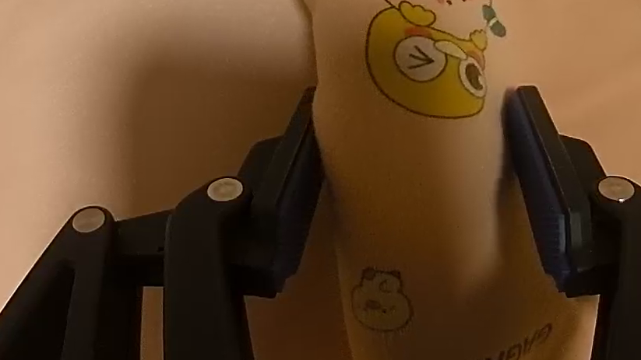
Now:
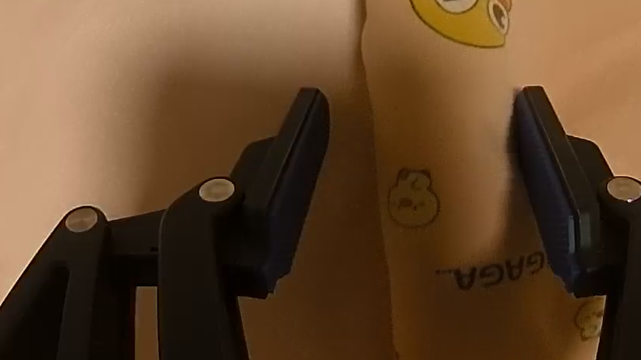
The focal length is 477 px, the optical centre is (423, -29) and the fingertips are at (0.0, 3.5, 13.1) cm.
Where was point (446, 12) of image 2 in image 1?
[411, 80]
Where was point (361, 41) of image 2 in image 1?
[313, 114]
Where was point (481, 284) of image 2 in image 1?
out of view
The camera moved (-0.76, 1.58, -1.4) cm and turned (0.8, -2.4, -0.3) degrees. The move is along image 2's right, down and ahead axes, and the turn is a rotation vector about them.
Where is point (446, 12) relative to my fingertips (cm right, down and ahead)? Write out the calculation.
In image 1: (411, 80)
Lens distortion: small
Without the rotation = (411, 80) rotated by (-0.8, 2.4, 0.3) degrees = (430, 87)
Parallax in y = 87 − 12 = 75 px
Pixels from centre = 87 − (-29) = 116 px
Depth = (focal length × move down − pixels from centre × move ahead) / parallax = (477 × 1.58 − 116 × (-1.4)) / 75 = (753.66 − (-162.4)) / 75 = 916.06 / 75 = 12.2 cm
Right of the camera = (x − centre x) × depth / focal length = (446 − 423) × 12.2 / 477 = 0.6 cm
Down from the camera = (y − centre y) × depth / focal length = (12 − (-29)) × 12.2 / 477 = 1.0 cm
Offset = (right, down, depth) − fingertips = (0.6, 1.0, 12.2) − (0.0, 3.5, 13.1) = (0.6, -2.5, -0.9) cm
Between the fingers? no
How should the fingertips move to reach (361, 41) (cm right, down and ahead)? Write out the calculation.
In image 1: (313, 114)
Lens distortion: small
Without the rotation = (313, 114) rotated by (-0.8, 2.4, 0.3) degrees = (333, 119)
Parallax in y = 119 − 41 = 78 px
Pixels from centre = 119 − (-29) = 148 px
Depth = (focal length × move down − pixels from centre × move ahead) / parallax = (477 × 1.58 − 148 × (-1.4)) / 78 = (753.66 − (-207.2)) / 78 = 960.86 / 78 = 12.3 cm
Right of the camera = (x − centre x) × depth / focal length = (361 − 423) × 12.3 / 477 = -1.6 cm
Down from the camera = (y − centre y) × depth / focal length = (41 − (-29)) × 12.3 / 477 = 1.8 cm
Offset = (right, down, depth) − fingertips = (-1.6, 1.8, 12.3) − (0.0, 3.5, 13.1) = (-1.6, -1.7, -0.8) cm
Between the fingers? maybe
